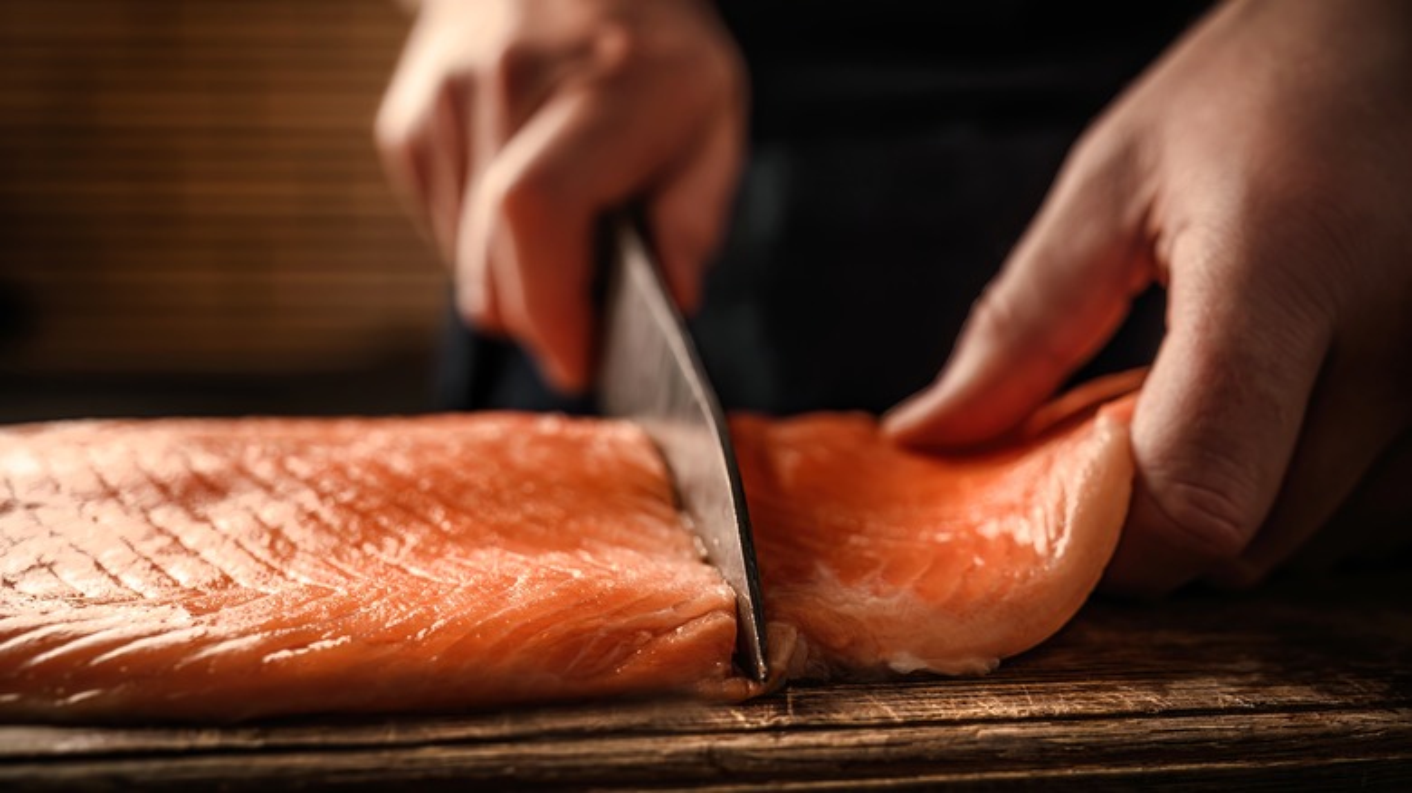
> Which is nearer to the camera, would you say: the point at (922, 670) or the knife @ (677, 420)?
the point at (922, 670)
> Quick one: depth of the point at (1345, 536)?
Roughly 456 mm.
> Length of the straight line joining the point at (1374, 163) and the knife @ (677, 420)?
Around 169 mm, point to point.
